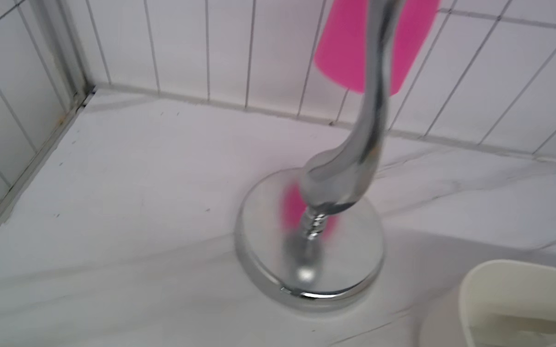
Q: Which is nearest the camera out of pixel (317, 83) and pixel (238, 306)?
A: pixel (238, 306)
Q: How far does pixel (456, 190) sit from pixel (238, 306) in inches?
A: 11.6 inches
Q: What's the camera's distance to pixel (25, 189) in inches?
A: 11.8 inches
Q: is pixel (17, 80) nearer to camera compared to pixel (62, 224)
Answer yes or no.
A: no
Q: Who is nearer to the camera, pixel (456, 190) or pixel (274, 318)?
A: pixel (274, 318)
